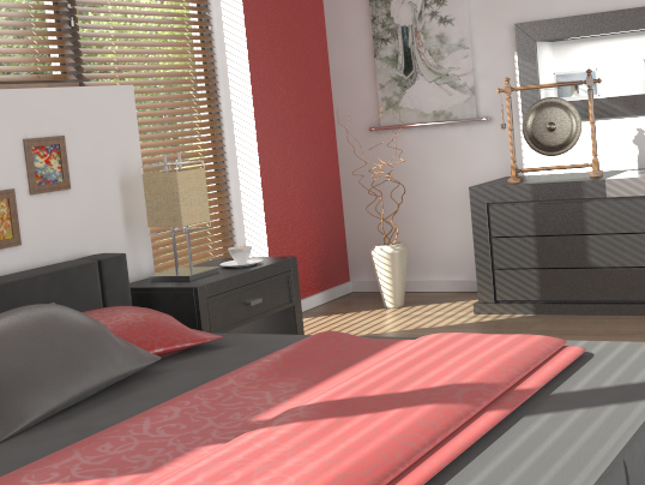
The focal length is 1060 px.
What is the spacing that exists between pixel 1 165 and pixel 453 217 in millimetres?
2663

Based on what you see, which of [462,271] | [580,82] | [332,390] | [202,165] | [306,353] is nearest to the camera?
[332,390]

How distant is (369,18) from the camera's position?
573 cm

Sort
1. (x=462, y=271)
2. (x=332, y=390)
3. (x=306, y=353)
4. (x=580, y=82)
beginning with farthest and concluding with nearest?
(x=462, y=271) → (x=580, y=82) → (x=306, y=353) → (x=332, y=390)

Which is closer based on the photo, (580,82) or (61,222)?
(61,222)

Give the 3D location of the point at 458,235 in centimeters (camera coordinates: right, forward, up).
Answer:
(73, 566, 4)

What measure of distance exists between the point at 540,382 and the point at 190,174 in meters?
2.02

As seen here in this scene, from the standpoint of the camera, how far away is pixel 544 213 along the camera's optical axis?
4.82 metres

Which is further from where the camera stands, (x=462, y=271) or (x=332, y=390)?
(x=462, y=271)

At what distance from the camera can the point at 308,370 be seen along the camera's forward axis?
2826 mm

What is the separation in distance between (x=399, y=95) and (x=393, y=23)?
38cm

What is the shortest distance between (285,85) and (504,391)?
130 inches

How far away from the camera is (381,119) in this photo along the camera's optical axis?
18.9 ft

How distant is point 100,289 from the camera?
386 centimetres

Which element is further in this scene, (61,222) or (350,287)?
(350,287)

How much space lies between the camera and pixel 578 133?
4.94m

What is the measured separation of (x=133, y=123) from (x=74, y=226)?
54cm

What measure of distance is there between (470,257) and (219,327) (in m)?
1.99

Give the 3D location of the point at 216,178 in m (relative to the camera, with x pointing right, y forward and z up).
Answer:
(-0.53, 5.28, 0.32)

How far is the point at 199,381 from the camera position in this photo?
2950mm

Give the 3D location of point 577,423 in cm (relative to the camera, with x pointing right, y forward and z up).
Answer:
(54, 224, -38)

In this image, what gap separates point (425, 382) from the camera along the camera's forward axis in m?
2.50

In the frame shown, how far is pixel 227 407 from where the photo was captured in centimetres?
253
